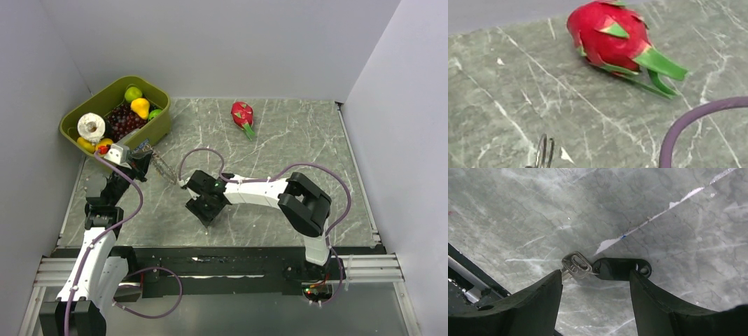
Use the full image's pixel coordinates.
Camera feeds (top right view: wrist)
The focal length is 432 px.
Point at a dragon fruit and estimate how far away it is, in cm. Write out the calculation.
Pixel: (615, 39)
Edge pixels: (569, 16), (686, 74)
Apparent span = √((686 - 569)² + (74 - 16)²) = 131 px
Real span ≈ 18.4 cm
Distance = focal length · real span / apparent span = 432 · 18.4 / 131 = 60.7 cm
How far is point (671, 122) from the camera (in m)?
0.57
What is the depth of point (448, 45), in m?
0.64
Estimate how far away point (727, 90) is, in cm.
63.1
